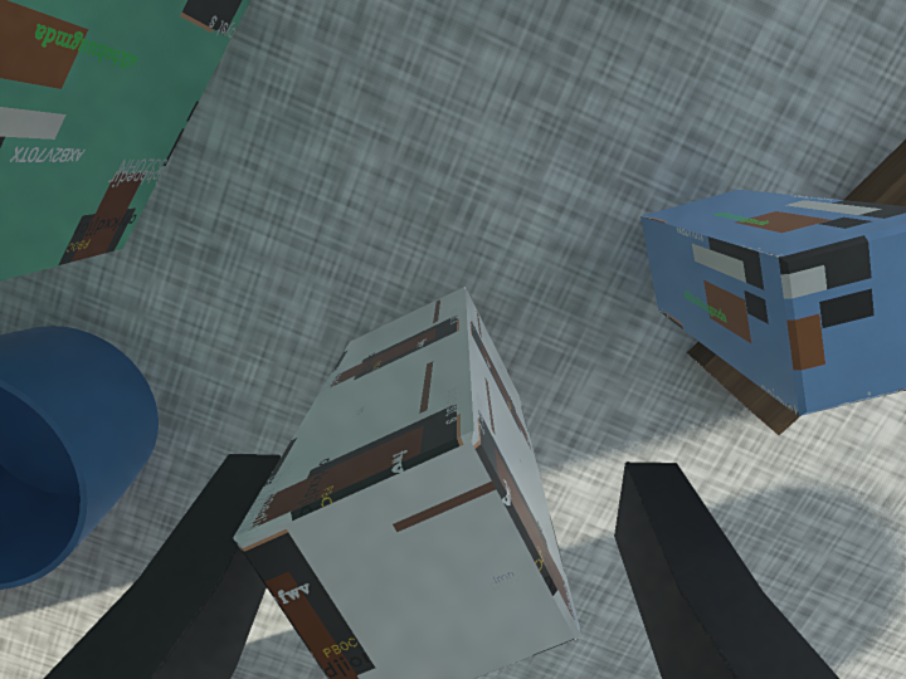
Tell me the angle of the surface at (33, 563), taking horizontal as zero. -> approx. 89°
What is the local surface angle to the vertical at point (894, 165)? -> approx. 0°
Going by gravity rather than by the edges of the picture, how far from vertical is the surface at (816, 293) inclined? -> approx. 90°
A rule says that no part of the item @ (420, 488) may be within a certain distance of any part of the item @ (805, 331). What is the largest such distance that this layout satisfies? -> approx. 41 mm
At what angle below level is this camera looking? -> approx. 74°
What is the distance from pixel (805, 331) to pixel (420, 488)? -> approx. 59 mm
